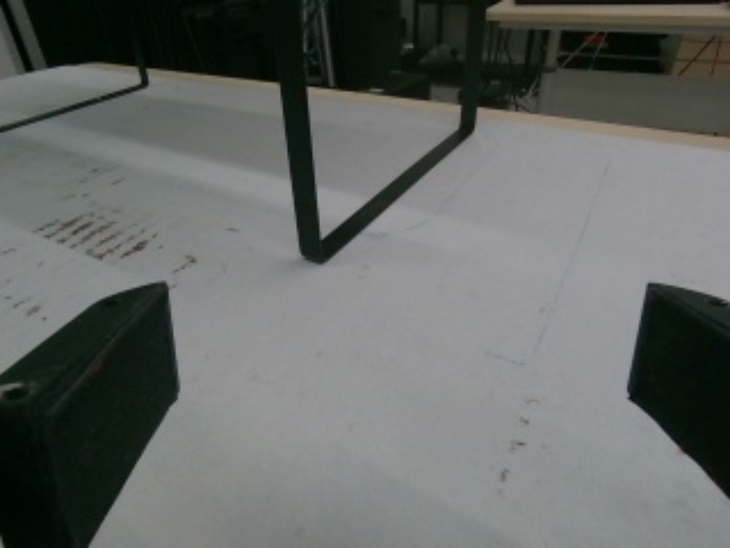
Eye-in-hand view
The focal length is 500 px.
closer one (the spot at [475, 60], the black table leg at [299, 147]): the black table leg at [299, 147]
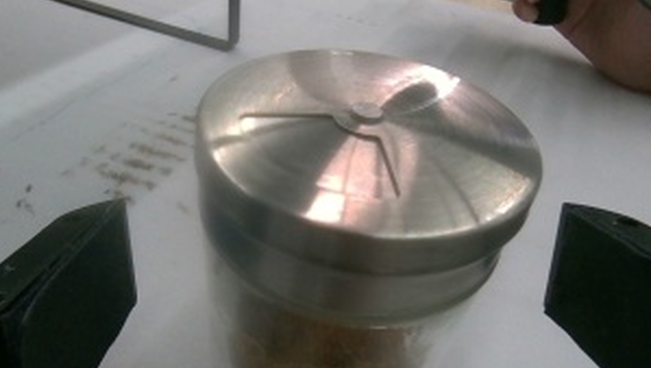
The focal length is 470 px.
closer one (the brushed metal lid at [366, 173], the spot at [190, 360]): the brushed metal lid at [366, 173]
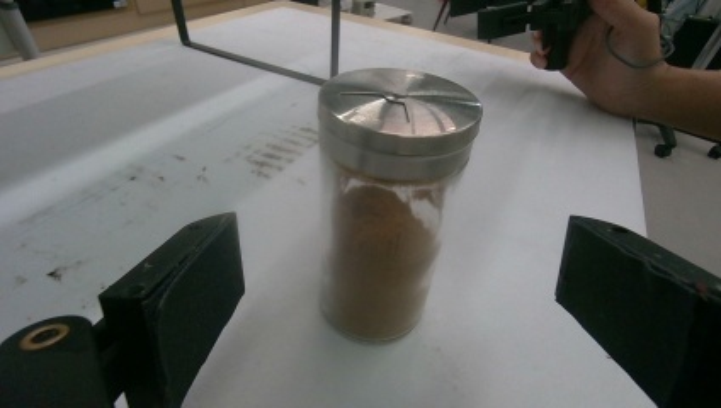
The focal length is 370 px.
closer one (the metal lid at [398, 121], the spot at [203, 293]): the spot at [203, 293]
